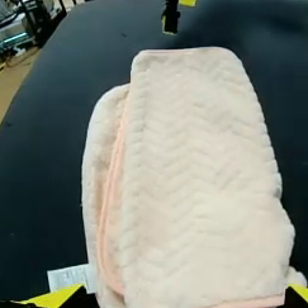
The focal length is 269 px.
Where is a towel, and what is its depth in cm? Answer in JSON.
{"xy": [191, 179], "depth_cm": 25.4}
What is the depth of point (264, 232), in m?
0.206
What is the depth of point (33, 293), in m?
0.237
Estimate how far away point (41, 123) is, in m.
0.351
